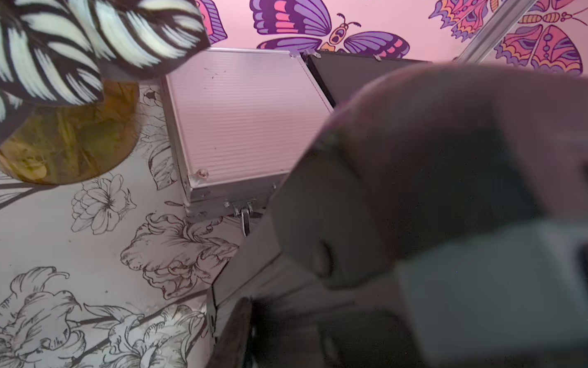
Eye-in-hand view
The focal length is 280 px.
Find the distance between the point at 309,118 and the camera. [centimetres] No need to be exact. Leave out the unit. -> 35
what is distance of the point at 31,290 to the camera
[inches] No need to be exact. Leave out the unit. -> 9
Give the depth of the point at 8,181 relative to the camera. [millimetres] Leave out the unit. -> 252
